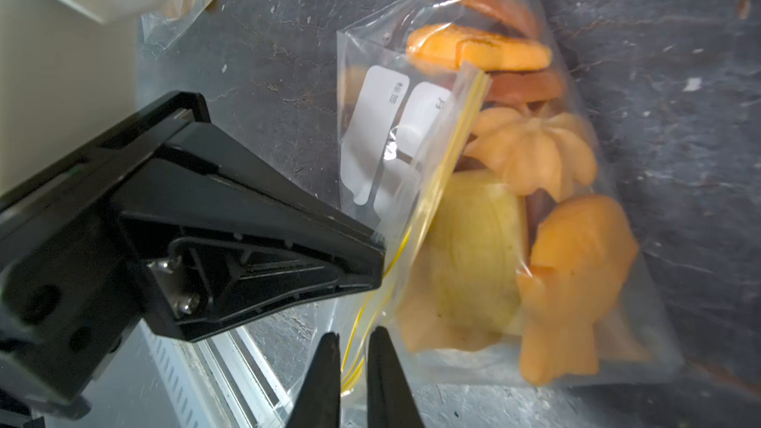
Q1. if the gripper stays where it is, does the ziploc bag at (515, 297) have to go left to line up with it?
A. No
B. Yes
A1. B.

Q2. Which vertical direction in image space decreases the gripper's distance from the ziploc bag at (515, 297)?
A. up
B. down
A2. A.

